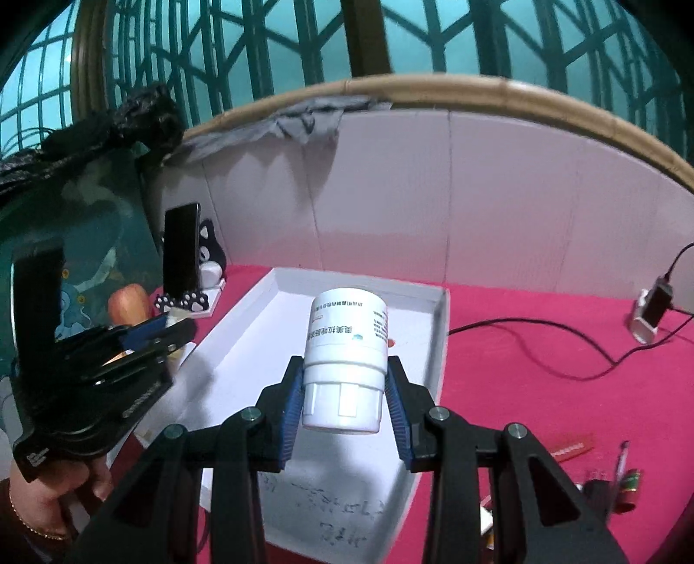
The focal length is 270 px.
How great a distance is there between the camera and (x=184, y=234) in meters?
0.368

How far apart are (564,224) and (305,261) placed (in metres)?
0.416

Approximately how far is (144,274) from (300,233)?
0.348 m

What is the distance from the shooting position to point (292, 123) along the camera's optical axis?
0.306 m

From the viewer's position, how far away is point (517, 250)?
32.3 centimetres

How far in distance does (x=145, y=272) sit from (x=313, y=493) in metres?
0.513

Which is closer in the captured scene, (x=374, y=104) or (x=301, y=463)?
(x=301, y=463)

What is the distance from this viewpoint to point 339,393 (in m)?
0.095

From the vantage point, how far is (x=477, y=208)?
312mm

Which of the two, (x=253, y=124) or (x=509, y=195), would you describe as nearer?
(x=509, y=195)

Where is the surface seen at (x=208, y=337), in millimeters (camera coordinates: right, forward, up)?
(-162, 287, -52)

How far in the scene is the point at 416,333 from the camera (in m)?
0.310

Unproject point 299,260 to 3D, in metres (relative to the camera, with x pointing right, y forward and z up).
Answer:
(-0.075, 0.446, 0.055)

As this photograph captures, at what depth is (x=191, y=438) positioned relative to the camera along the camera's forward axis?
0.067 meters

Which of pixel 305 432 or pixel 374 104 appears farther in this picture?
pixel 374 104

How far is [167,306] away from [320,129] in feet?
1.135

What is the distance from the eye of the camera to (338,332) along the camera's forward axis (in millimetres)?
106

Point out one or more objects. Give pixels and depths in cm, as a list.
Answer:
- white round plastic jar (344, 364): 10.0 cm
